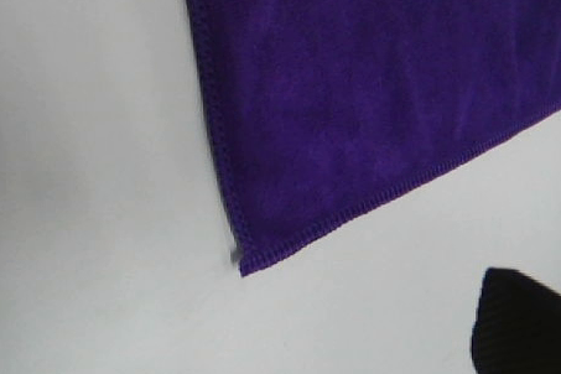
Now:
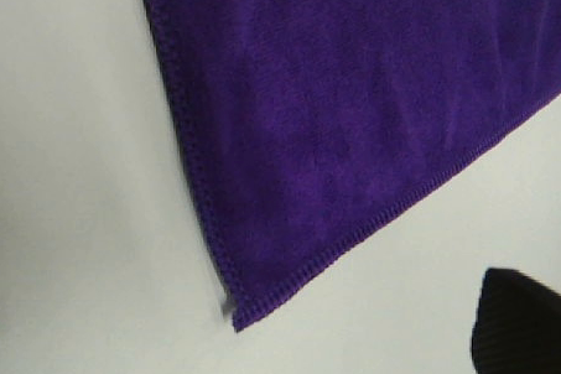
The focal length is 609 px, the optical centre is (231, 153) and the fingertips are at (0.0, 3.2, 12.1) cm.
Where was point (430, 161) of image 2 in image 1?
[438, 148]
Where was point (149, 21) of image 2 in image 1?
out of view
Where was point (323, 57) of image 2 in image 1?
[341, 41]
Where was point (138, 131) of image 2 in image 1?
[168, 90]
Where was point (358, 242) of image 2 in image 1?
[362, 213]
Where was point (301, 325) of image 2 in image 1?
[302, 280]
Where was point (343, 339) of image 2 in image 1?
[341, 300]
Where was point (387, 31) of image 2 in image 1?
[404, 23]
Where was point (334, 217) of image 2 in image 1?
[341, 187]
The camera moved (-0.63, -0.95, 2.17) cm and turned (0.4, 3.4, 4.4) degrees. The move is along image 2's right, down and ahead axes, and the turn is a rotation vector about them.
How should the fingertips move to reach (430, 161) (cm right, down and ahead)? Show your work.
Match in image 1: (438, 148)
Lens distortion: small
Without the rotation = (438, 148) rotated by (-0.4, -3.4, -4.4) degrees = (398, 138)
Disparity in x = 398 - 430 = -32 px
Pixels from centre = 398 - 231 = 167 px
Depth = (focal length * move right - pixels from centre * move ahead) / disparity = (609 * (-0.63) - 167 * 2.17) / (-32) = (-383.67 - 362.39) / (-32) = -746.06 / (-32) = 23.3 cm
Right of the camera = (x - centre x) * depth / focal length = (430 - 231) * 23.3 / 609 = 7.6 cm
Down from the camera = (y - centre y) * depth / focal length = (161 - 153) * 23.3 / 609 = 0.3 cm
From the fingertips = (right, down, depth) - fingertips = (7.6, 0.3, 23.3) - (0.0, 3.2, 12.1) = (7.6, -2.9, 11.2) cm
Between the fingers? no
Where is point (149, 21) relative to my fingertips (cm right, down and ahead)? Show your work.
Match in image 1: out of view, so can't triangulate
Depth ~ 14.5 cm
Right of the camera = (x - centre x) * depth / focal length = (149 - 231) * 14.5 / 609 = -2.0 cm
Down from the camera = (y - centre y) * depth / focal length = (21 - 153) * 14.5 / 609 = -3.1 cm
From the fingertips = (right, down, depth) - fingertips = (-2.0, -3.1, 14.5) - (0.0, 3.2, 12.1) = (-2.0, -6.3, 2.4) cm
Between the fingers? no
